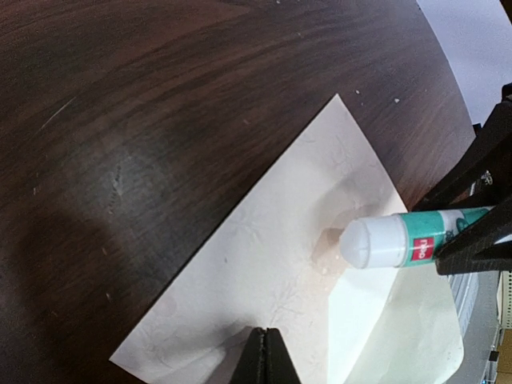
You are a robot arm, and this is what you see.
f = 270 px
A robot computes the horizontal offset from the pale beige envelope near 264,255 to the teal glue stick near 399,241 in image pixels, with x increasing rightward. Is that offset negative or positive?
Positive

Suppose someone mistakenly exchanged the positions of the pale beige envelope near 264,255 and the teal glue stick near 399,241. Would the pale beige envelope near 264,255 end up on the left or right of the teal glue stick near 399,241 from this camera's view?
Right

